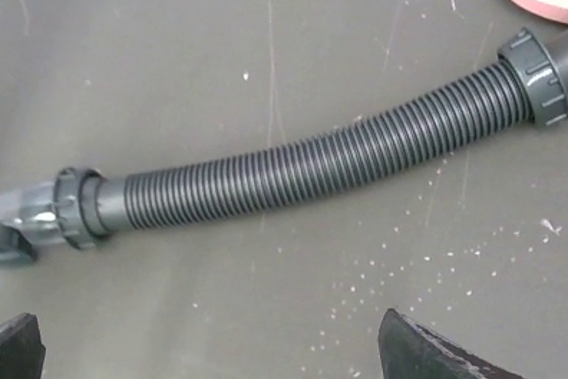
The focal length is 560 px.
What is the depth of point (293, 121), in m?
0.472
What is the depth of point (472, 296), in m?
0.378
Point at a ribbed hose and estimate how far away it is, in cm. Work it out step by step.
Location: (474, 106)
Endpoints: (128, 217), (525, 94)
Span in the image = sqrt((525 - 128)**2 + (217 - 94)**2) = 416 px
Actual span ~ 29.9 cm
Distance = focal length * actual span / span in the image = 560 * 29.9 / 416 = 40.2 cm
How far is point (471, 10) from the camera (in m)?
0.454
